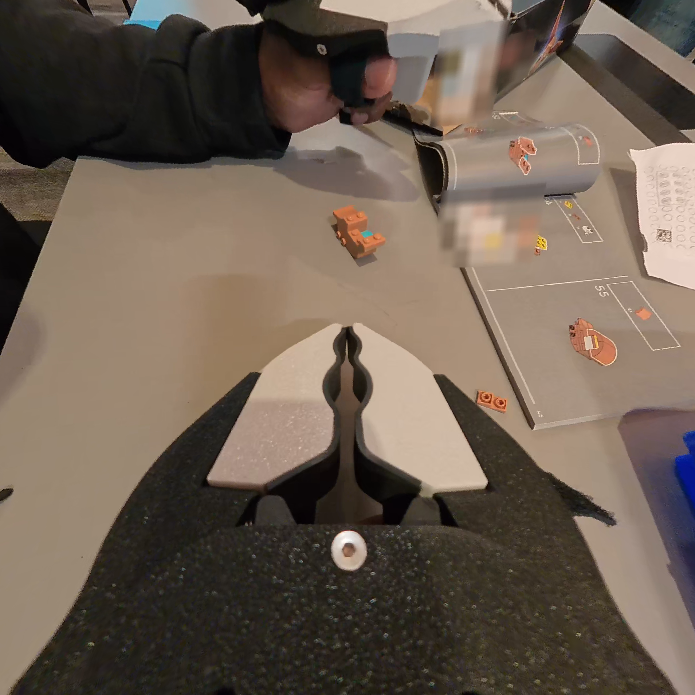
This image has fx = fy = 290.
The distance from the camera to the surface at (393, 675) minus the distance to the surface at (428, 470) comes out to -1 inch.
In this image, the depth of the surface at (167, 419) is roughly 6 inches.
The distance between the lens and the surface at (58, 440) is 6 inches.
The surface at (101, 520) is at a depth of 5 inches.
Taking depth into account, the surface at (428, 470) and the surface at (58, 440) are 7 inches apart.
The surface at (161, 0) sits 17 inches from the camera.
